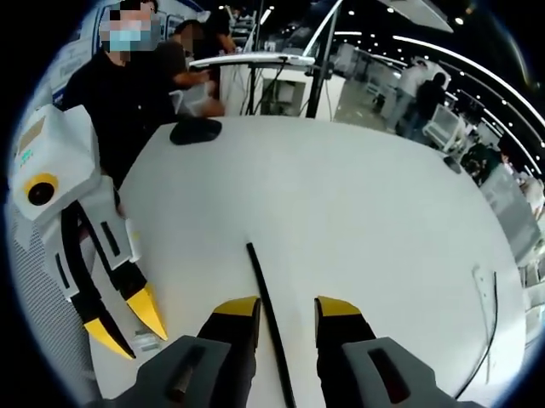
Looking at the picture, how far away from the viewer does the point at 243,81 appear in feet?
3.953

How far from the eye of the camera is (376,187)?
0.263m

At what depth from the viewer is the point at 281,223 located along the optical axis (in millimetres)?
196

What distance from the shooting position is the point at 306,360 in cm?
11.1

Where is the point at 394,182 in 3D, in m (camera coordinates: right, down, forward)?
(0.210, -0.054, 0.283)

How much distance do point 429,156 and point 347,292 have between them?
0.587m

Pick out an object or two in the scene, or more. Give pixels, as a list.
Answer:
- cable (263, 293)

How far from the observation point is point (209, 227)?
181 millimetres

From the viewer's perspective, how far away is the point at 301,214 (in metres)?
0.207

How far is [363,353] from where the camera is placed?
0.147 ft

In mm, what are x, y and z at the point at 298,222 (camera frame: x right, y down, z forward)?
(19, 12, 199)

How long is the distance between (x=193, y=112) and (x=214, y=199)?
1161 mm

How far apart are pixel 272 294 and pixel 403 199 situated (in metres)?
0.261

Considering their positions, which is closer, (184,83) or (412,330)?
(412,330)

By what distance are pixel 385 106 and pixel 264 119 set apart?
383.7 cm

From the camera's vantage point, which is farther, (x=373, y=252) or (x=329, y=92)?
(x=329, y=92)

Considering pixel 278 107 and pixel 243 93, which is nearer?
pixel 243 93

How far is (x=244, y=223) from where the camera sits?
7.45 inches
